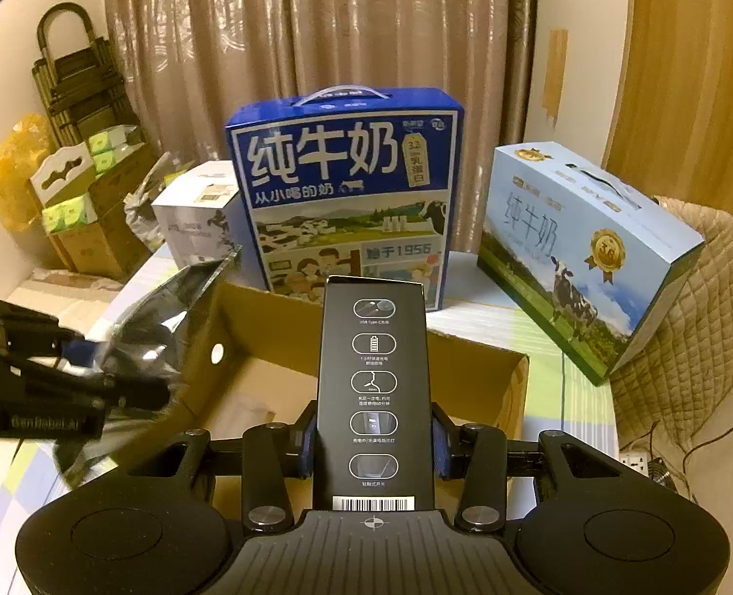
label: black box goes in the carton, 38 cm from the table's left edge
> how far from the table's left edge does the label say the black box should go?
38 cm
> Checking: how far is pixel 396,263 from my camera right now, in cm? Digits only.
42.5
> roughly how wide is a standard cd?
about 12 cm
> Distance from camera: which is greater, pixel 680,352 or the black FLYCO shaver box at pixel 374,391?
pixel 680,352
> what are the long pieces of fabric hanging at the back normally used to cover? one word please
windows
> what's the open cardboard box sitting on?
the open cardboard box is on a table with a checkered cover.
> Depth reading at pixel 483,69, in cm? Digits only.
98.3
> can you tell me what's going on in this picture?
a black gripper is holding a slim black box over an open cardboard box, with cartons and a shiny bag around it.
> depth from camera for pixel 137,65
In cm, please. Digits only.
124.7
